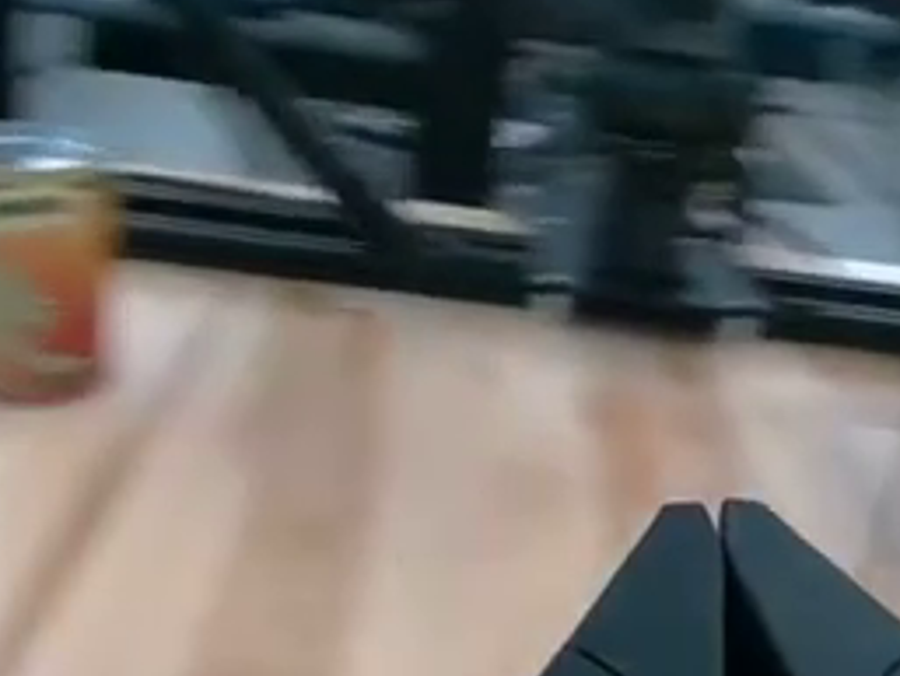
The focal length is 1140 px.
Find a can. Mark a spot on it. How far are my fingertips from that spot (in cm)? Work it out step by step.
Where the fingertips would meet: pixel (696, 559), depth: about 10.9 cm
Can: pixel (26, 218), depth: about 43.2 cm
Forward = object depth - fingertip depth = 43.2 - 10.9 = 32.3 cm
Right of the fingertips: about -22.4 cm
Down from the fingertips: about -7.4 cm
Straight-line distance = sqrt(forward^2 + right^2 + down^2) = sqrt(32.3^2 + (-22.4)^2 + (-7.4)^2) = 40.0 cm
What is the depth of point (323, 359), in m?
0.559
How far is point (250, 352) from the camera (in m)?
0.554
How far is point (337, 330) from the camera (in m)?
0.593
